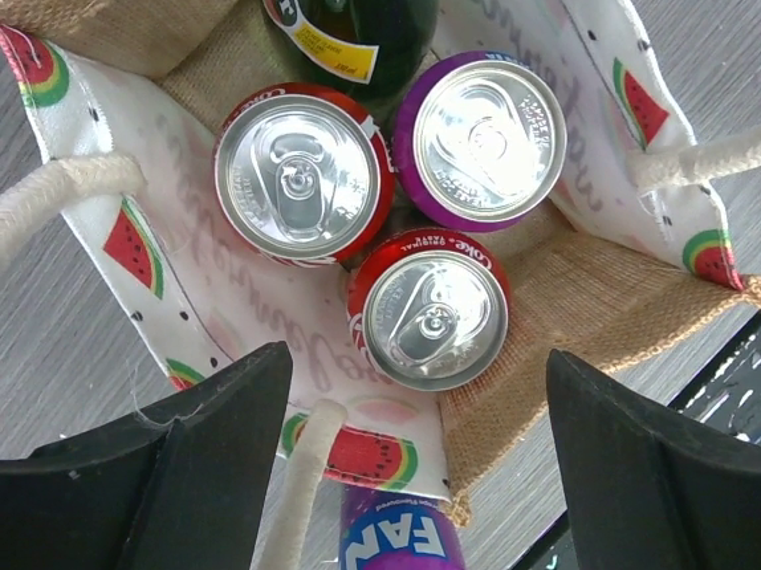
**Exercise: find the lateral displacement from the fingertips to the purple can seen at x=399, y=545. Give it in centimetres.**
Maybe 0.9 cm left.

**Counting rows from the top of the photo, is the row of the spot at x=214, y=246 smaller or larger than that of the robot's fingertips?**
The row number is smaller for the spot at x=214, y=246.

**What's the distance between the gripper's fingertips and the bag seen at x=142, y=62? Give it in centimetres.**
The fingertips are 16.7 cm from the bag.

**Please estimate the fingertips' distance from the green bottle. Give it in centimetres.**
Close to 10.2 cm.

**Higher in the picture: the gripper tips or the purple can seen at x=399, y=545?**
The gripper tips are higher in the picture.

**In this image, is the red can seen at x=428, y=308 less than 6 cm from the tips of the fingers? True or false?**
True

